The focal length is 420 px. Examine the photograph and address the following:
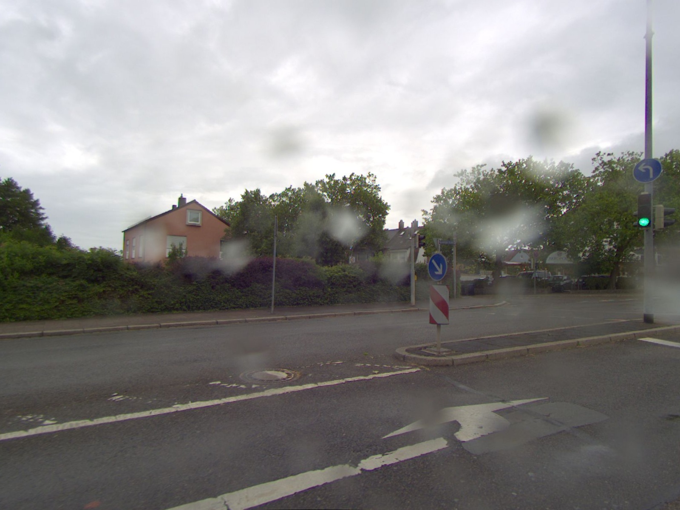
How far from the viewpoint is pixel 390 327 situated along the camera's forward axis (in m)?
6.67

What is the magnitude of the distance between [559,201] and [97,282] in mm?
39790

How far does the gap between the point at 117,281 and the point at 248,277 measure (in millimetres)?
4366

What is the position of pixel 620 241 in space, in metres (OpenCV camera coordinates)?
(23.39, -1.06, 36.44)

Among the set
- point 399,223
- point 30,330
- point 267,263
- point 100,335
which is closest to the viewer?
point 399,223

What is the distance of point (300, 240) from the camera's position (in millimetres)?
36101

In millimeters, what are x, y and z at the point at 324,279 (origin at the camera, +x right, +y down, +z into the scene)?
(-667, 972, 17531)

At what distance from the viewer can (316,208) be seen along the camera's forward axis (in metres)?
38.5

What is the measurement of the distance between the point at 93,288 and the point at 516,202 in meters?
33.8

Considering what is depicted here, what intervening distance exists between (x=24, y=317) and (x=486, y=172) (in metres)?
37.3

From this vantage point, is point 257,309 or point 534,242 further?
point 534,242

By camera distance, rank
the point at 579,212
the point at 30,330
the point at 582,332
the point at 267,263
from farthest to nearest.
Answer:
1. the point at 579,212
2. the point at 267,263
3. the point at 30,330
4. the point at 582,332

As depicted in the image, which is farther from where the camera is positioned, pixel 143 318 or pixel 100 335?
pixel 100 335

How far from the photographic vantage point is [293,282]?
652 inches

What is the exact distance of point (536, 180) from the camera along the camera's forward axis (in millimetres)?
37159

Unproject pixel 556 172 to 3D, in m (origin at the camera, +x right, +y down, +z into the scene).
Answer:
(19.11, -7.04, 38.27)

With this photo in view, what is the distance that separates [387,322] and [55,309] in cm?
1022

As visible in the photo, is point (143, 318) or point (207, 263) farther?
point (207, 263)

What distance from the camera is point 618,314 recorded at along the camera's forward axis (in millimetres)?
12439

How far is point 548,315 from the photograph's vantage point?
487 inches

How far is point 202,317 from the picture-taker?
11532 mm

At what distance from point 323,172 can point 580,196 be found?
30951mm

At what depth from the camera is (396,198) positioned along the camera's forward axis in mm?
6905
